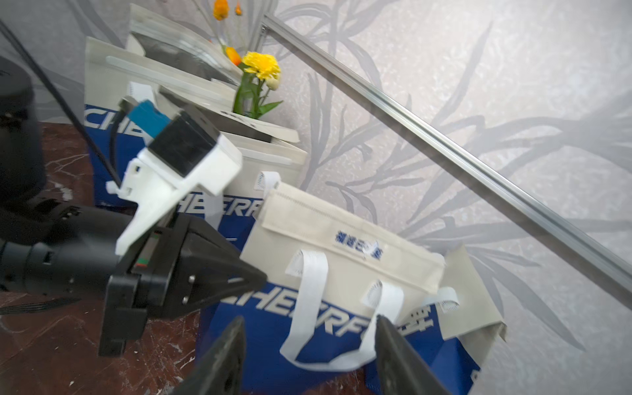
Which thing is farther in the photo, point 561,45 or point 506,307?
point 506,307

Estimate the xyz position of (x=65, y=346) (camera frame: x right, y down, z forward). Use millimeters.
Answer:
(-295, 166, 268)

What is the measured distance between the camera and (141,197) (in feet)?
0.47

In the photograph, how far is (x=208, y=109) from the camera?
0.998 ft

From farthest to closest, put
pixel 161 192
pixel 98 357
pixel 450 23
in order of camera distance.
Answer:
1. pixel 450 23
2. pixel 98 357
3. pixel 161 192

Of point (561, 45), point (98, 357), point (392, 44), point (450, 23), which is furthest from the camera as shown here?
point (392, 44)

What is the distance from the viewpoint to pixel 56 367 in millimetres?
253

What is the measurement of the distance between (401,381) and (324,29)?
0.73 metres

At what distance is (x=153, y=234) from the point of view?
0.505ft

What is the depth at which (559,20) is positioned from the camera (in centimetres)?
37.9

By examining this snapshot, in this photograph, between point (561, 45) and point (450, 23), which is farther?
point (450, 23)

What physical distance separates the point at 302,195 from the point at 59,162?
21.32 inches

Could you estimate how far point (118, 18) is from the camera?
0.50m

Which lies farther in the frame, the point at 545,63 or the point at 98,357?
the point at 545,63

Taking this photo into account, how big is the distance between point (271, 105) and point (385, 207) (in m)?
0.38

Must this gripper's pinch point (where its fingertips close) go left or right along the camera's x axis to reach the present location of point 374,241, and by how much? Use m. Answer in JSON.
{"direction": "right", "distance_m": 0.061}

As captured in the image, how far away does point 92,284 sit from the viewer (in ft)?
0.46

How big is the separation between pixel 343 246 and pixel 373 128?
1.491ft

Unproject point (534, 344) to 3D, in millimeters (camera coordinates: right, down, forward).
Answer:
(468, 280, 459)

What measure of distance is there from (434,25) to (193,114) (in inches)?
22.47

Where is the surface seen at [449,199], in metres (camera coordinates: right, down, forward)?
(0.323, 0.002, 0.508)

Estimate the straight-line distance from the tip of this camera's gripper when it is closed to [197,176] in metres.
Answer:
0.10

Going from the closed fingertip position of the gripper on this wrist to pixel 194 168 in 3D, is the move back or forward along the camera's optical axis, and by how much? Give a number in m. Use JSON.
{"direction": "forward", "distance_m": 0.039}

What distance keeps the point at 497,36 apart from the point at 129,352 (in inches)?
30.63

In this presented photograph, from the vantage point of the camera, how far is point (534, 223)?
0.43 m

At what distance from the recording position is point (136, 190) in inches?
5.62

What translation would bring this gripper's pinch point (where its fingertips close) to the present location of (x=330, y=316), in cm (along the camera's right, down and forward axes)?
(2.1, 6.0, 12.9)
